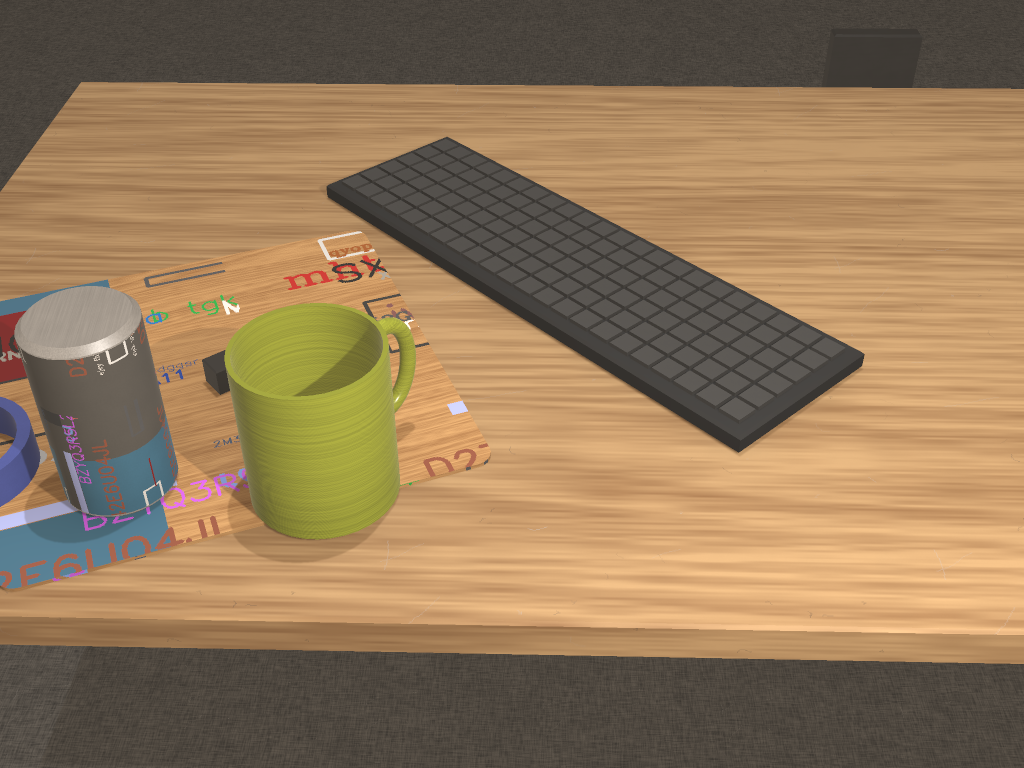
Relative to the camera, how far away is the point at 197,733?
5.575ft

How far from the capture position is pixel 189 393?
0.788 m

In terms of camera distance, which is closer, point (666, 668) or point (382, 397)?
point (382, 397)

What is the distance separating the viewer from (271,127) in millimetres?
1098

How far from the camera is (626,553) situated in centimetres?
67.6

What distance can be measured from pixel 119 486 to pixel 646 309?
0.369 meters

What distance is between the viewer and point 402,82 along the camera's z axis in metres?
3.420

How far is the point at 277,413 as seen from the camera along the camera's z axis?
2.057 ft

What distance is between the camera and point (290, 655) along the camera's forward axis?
5.931 ft

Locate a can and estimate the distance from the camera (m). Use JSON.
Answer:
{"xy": [98, 399], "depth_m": 0.641}

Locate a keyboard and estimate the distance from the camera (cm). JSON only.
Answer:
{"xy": [603, 290], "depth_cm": 85.5}

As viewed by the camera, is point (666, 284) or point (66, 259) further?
point (66, 259)

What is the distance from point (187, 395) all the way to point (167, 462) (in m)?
0.094

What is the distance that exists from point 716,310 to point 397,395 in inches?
9.52

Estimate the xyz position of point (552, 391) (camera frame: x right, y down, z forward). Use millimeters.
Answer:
(27, 5, 792)

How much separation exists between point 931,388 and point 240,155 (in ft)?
2.014

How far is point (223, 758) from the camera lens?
166.7 cm

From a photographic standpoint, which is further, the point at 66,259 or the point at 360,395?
the point at 66,259

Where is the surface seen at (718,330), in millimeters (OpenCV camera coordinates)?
(140, -36, 816)
